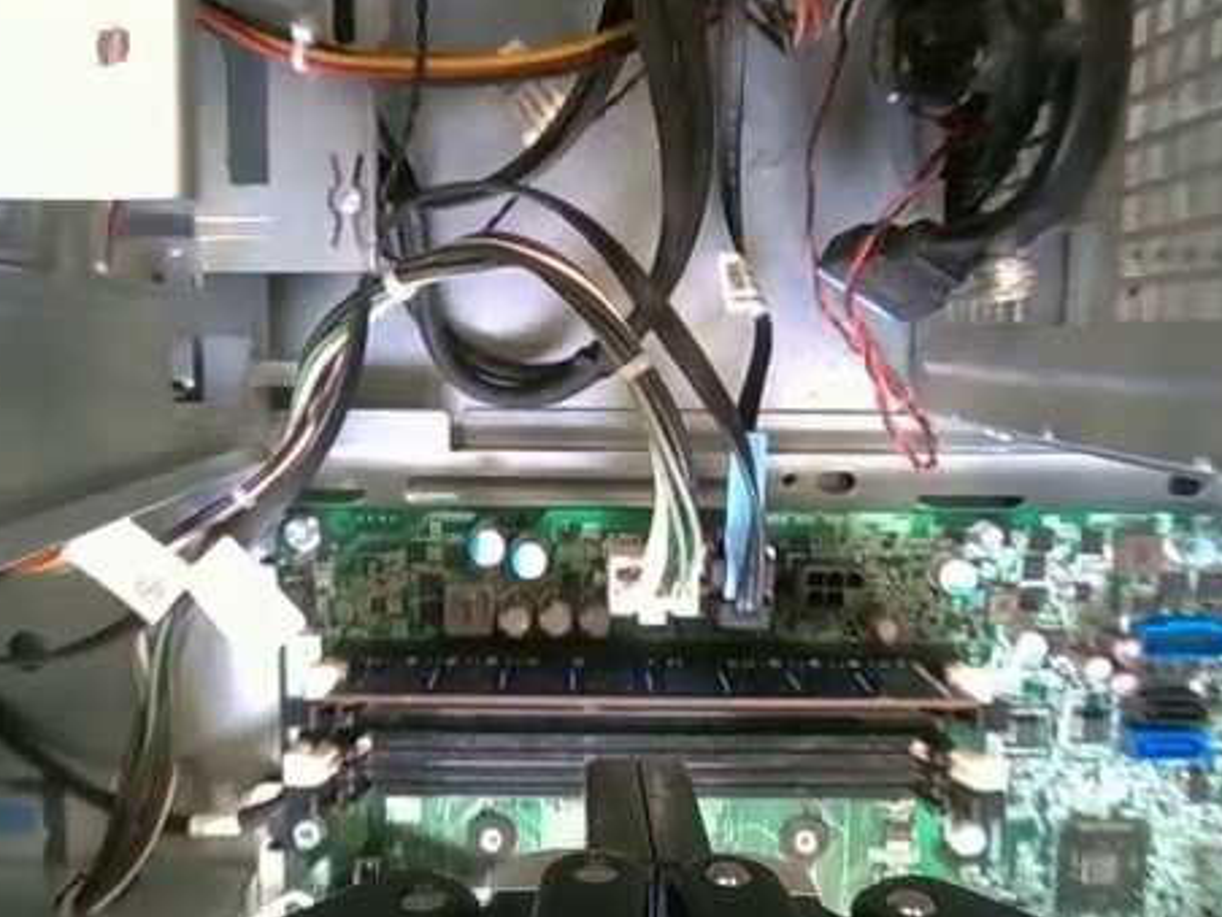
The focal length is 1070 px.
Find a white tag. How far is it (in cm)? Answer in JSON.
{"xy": [120, 553], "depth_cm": 21.5}
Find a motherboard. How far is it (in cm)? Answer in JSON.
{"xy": [1147, 737], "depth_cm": 24.5}
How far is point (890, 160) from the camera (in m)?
0.25
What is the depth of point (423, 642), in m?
0.25
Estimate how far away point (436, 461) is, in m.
0.25
